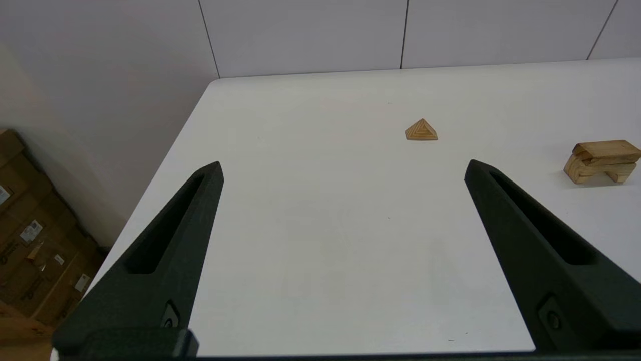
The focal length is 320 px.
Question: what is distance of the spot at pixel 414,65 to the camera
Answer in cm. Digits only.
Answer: 69.8

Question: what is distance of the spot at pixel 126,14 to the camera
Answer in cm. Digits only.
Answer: 62.0

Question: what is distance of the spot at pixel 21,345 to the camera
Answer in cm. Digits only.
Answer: 104.0

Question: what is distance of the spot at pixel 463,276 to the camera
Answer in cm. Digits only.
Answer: 32.1

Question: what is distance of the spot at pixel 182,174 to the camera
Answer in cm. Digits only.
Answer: 45.9

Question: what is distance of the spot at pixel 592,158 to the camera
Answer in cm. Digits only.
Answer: 38.4

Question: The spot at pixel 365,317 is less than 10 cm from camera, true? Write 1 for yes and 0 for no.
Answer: 0

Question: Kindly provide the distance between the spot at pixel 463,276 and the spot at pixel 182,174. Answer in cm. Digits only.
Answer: 38.3

